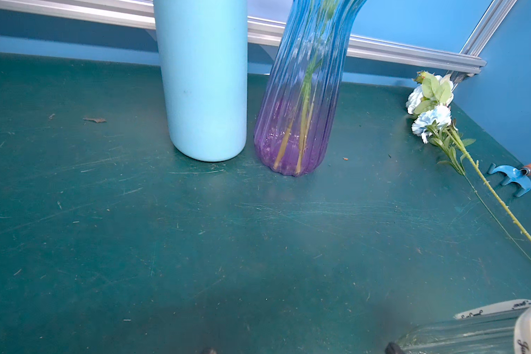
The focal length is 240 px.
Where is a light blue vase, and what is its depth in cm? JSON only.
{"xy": [200, 15], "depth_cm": 19.2}
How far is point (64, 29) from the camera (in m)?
0.34
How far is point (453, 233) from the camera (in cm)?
34.5
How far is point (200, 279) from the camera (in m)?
0.22
